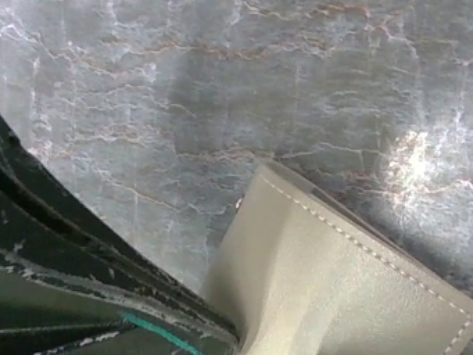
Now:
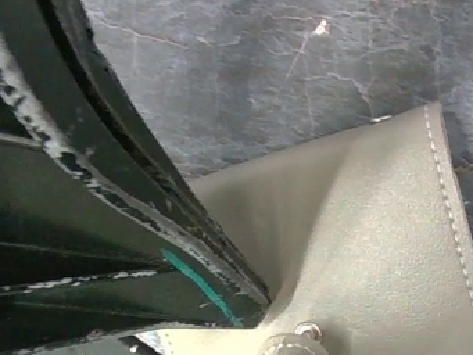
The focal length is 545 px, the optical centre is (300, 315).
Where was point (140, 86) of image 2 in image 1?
[141, 240]
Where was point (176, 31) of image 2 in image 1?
[171, 196]
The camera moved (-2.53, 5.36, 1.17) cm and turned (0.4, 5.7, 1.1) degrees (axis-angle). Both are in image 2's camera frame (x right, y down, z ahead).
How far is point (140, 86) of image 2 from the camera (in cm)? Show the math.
In image 1: (141, 240)
Lens distortion: small
Corrected for the turn = (141, 240) rotated by (-0.4, -5.7, -1.1) degrees = (79, 245)
Parallax in y = 245 − 86 = 159 px
Pixels from centre = 245 − 315 = -70 px
Depth = (focal length × move down − pixels from centre × move ahead) / parallax = (545 × 5.36 − (-70) × 1.17) / 159 = (2921.2 − (-81.9)) / 159 = 3003.1 / 159 = 18.9 cm
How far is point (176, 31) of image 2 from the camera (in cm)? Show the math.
In image 1: (171, 196)
Lens distortion: small
Corrected for the turn = (171, 196) rotated by (-0.4, -5.7, -1.1) degrees = (110, 200)
Parallax in y = 200 − 31 = 169 px
Pixels from centre = 200 − 315 = -115 px
Depth = (focal length × move down − pixels from centre × move ahead) / parallax = (545 × 5.36 − (-115) × 1.17) / 169 = (2921.2 − (-134.55)) / 169 = 3055.75 / 169 = 18.1 cm
